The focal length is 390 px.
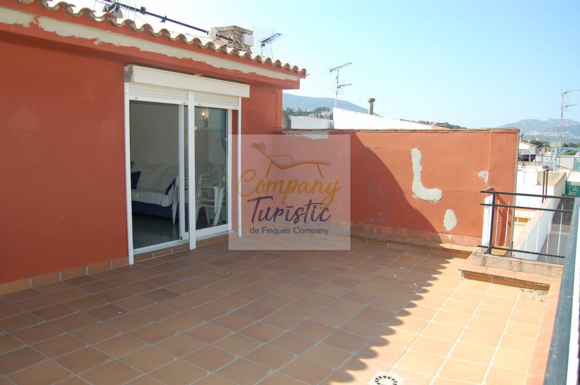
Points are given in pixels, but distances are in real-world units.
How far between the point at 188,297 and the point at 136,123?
628 centimetres

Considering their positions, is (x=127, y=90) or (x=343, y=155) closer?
(x=127, y=90)

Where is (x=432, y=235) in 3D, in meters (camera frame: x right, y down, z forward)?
(2.41, 0.73, 6.66)

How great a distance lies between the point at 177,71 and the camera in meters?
5.79

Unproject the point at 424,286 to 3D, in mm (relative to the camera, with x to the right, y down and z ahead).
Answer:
(1721, 1195, 5035)

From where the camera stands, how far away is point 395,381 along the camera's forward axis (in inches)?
116

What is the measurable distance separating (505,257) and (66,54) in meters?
6.17

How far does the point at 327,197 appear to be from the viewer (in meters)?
7.75

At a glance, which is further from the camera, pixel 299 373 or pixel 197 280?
pixel 197 280

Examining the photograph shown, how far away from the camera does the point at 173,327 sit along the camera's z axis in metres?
3.76

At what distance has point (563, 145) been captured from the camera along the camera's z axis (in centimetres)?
5641

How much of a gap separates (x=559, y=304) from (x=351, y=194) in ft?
20.7

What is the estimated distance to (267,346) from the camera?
11.4 ft

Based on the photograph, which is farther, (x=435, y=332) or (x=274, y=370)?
(x=435, y=332)

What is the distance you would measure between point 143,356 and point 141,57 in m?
3.53

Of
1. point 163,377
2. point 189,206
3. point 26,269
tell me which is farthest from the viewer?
point 189,206

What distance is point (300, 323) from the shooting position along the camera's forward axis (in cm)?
393

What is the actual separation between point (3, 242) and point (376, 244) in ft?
17.8

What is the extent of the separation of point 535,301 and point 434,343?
180cm

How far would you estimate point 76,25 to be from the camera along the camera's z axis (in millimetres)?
4262

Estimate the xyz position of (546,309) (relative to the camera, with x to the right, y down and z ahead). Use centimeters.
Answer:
(249, 114, 384)

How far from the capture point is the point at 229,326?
3824 millimetres

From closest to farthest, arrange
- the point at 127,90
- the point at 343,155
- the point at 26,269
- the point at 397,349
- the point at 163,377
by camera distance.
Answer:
the point at 163,377
the point at 397,349
the point at 26,269
the point at 127,90
the point at 343,155
